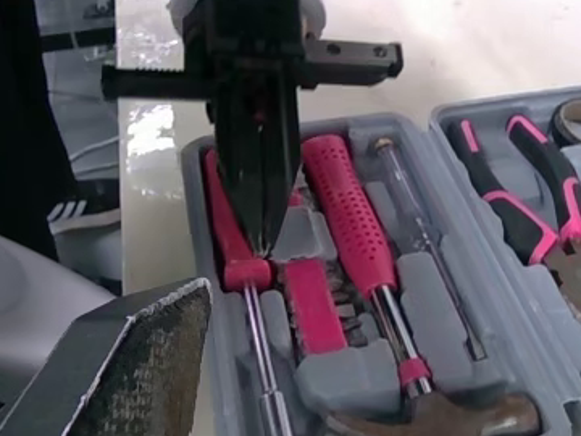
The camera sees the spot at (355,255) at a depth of 27.1 centimetres.
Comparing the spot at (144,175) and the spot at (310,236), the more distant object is the spot at (144,175).
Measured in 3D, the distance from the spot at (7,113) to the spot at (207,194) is 73.1 centimetres.
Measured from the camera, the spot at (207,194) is 30.9 centimetres away.
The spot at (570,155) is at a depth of 31.1 centimetres.
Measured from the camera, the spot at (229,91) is 25.8 centimetres away.
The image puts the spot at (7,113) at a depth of 93.6 centimetres.
